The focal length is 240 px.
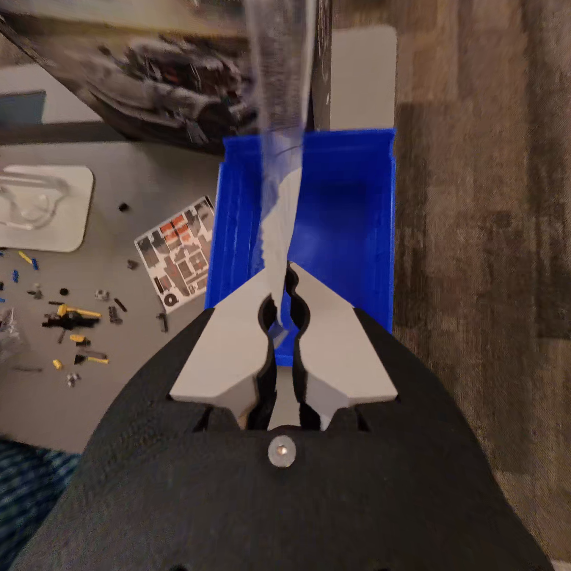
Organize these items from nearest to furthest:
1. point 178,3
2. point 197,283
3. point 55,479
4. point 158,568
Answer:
point 158,568 < point 178,3 < point 197,283 < point 55,479

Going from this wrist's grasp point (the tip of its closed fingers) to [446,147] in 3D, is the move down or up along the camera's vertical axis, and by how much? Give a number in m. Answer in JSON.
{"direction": "up", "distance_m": 0.571}

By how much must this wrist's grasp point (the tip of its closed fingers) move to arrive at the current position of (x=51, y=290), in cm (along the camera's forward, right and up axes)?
(29.8, -44.1, -2.5)

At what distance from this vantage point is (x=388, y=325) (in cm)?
25.2

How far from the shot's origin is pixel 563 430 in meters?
0.863

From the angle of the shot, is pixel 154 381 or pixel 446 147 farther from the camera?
pixel 446 147

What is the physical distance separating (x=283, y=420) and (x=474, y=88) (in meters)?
1.481

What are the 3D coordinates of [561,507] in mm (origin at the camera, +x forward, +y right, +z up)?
(848, 977, -784)

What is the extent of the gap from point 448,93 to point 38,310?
158.1cm

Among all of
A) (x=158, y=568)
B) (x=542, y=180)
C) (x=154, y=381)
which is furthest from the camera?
(x=542, y=180)

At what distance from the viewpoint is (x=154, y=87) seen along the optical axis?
0.294 m

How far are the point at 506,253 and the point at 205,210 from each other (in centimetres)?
113.5

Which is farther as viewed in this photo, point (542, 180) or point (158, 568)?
point (542, 180)

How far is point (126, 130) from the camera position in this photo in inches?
16.85

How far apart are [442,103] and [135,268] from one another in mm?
1361

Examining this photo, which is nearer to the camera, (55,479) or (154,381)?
(154,381)

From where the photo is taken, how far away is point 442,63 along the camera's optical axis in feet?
3.471

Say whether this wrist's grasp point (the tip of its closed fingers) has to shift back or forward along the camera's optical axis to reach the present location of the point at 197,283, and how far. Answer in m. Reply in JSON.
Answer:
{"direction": "forward", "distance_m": 0.253}

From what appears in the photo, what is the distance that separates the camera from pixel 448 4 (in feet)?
3.558

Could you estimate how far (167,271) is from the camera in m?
0.417

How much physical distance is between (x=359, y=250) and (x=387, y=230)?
0.095 m

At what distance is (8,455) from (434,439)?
0.689 meters

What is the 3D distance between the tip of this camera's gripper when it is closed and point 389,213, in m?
0.177

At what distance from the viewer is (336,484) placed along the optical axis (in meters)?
0.045

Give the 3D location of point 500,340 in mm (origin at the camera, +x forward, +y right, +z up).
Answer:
(918, 826, -211)

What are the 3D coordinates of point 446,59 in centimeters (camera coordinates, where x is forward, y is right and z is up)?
(105.8, 71.0, 99.7)

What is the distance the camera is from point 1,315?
462 mm
